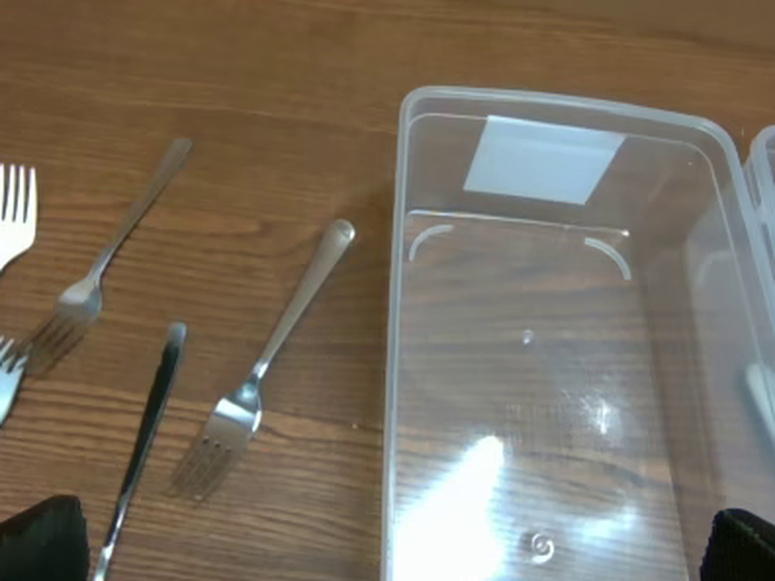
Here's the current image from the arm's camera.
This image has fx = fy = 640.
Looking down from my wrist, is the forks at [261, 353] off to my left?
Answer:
yep
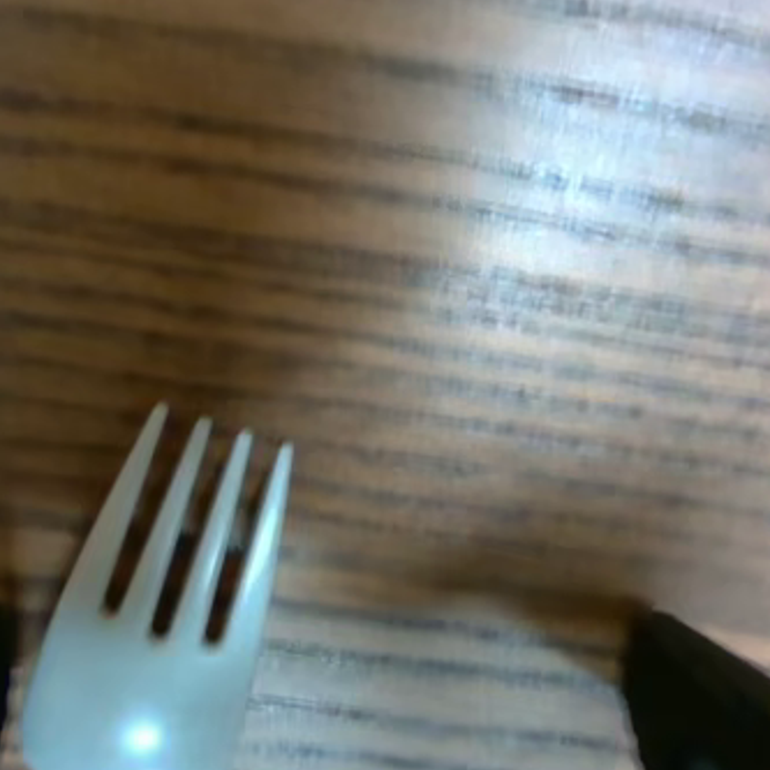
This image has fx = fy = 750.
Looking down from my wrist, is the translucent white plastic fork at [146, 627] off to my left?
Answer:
yep
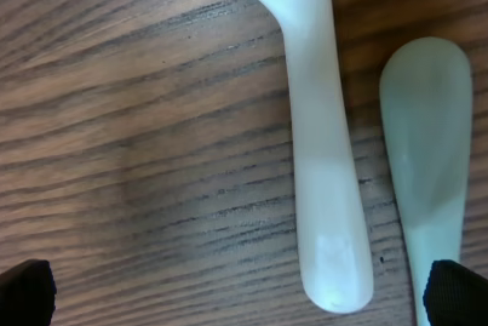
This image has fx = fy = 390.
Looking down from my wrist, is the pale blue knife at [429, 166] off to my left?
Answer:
nope
